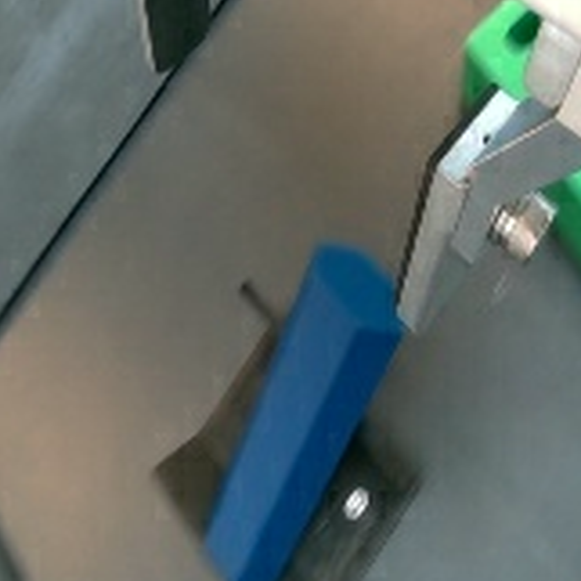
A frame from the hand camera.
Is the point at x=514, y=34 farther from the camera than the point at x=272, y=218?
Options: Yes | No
No
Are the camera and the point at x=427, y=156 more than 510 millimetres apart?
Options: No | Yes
No
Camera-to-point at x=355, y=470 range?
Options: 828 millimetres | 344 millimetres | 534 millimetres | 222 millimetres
344 millimetres
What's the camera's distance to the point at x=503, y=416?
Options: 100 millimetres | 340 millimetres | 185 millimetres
340 millimetres
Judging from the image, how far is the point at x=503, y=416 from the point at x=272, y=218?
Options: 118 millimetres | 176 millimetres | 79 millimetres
176 millimetres
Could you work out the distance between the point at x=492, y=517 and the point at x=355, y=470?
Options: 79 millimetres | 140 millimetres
79 millimetres
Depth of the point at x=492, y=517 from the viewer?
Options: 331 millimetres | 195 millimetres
331 millimetres
